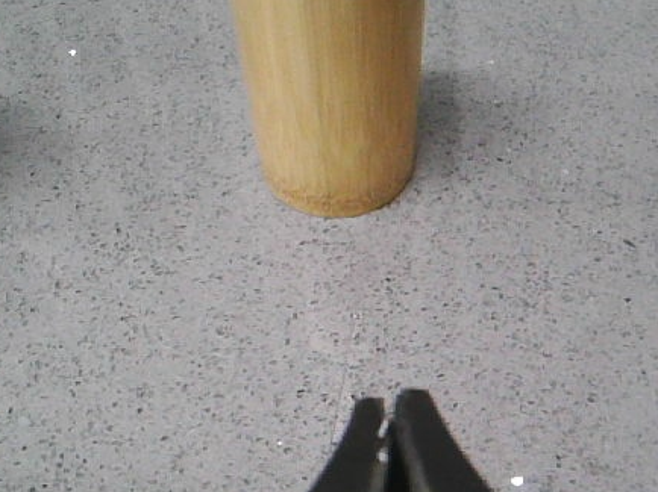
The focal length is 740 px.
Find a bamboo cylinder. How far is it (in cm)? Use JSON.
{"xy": [307, 37], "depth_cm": 27.6}
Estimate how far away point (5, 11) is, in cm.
45.7
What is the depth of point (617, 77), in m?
0.434
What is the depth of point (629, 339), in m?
0.322
